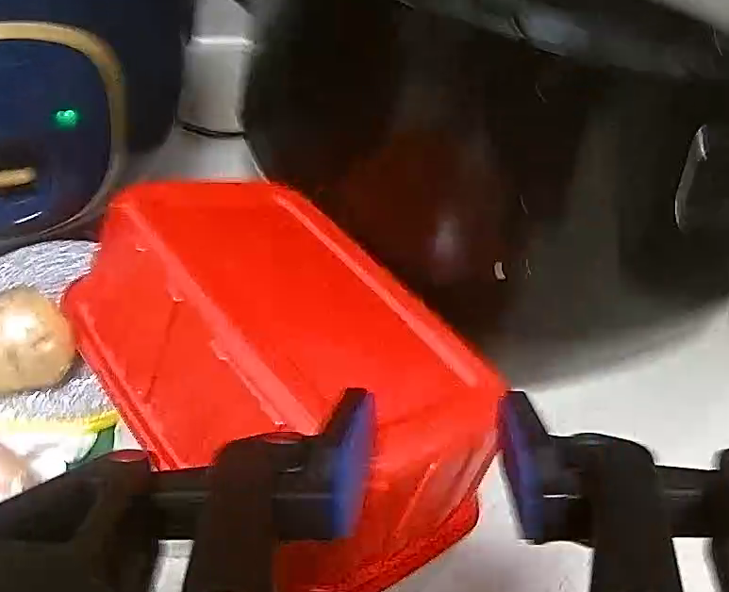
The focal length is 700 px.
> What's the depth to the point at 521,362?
About 308 millimetres.
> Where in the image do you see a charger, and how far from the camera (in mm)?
There isn't a charger in this view.
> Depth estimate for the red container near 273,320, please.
Maybe 215 millimetres.
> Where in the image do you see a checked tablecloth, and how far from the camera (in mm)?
I don't see a checked tablecloth.
